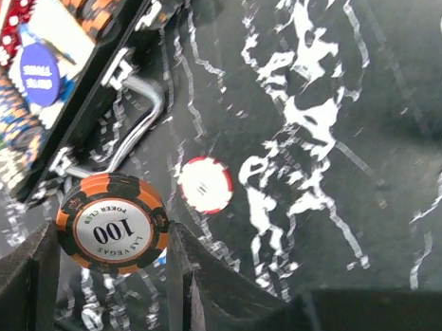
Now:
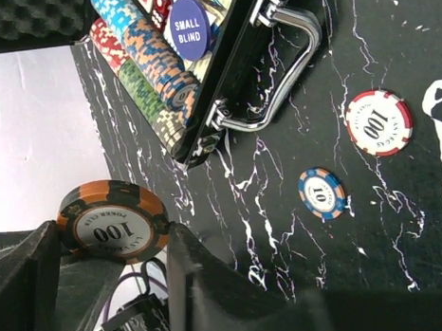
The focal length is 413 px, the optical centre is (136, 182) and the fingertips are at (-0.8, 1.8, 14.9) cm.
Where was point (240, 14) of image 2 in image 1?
[93, 74]
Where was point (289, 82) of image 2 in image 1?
[133, 140]
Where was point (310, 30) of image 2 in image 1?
[155, 99]
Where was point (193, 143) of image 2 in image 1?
[34, 185]
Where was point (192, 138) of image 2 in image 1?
[34, 181]
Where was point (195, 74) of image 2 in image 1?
[41, 118]
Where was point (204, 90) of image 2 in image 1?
[52, 137]
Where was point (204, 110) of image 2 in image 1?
[49, 155]
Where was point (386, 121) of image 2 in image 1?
[212, 184]
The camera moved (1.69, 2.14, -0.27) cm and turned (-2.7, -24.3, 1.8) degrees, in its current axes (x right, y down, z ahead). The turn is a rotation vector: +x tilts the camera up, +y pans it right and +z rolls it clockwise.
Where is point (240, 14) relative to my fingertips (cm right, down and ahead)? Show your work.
Match in image 1: (93, 74)
Lens distortion: small
With the camera's turn undone = (93, 74) rotated by (2.7, 24.3, -1.8) degrees = (270, 46)
Disparity in y = 46 − 14 = 32 px
Pixels from centre = 46 − 182 = -136 px
Depth = (focal length × move down − pixels from centre × move ahead) ÷ disparity = (413 × 2.14 − (-136) × (-0.27)) ÷ 32 = (883.82 − 36.72) ÷ 32 = 847.1 ÷ 32 = 26.5 cm
Right of the camera = (x − centre x) × depth ÷ focal length = (240 − 136) × 26.5 ÷ 413 = 6.7 cm
Down from the camera = (y − centre y) × depth ÷ focal length = (14 − 182) × 26.5 ÷ 413 = -10.8 cm
Offset = (right, down, depth) − fingertips = (6.7, -10.8, 26.5) − (-0.8, 1.8, 14.9) = (7.5, -12.6, 11.6) cm
Between the fingers? no
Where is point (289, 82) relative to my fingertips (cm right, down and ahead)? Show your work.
Match in image 1: (133, 140)
Lens distortion: small
With the camera's turn undone = (133, 140) rotated by (2.7, 24.3, -1.8) degrees = (318, 112)
Disparity in y = 112 − 82 = 30 px
Pixels from centre = 112 − 182 = -70 px
Depth = (focal length × move down − pixels from centre × move ahead) ÷ disparity = (413 × 2.14 − (-70) × (-0.27)) ÷ 30 = (883.82 − 18.9) ÷ 30 = 864.92 ÷ 30 = 28.8 cm
Right of the camera = (x − centre x) × depth ÷ focal length = (289 − 136) × 28.8 ÷ 413 = 10.7 cm
Down from the camera = (y − centre y) × depth ÷ focal length = (82 − 182) × 28.8 ÷ 413 = -7.0 cm
Offset = (right, down, depth) − fingertips = (10.7, -7.0, 28.8) − (-0.8, 1.8, 14.9) = (11.5, -8.8, 13.9) cm
Between the fingers? no
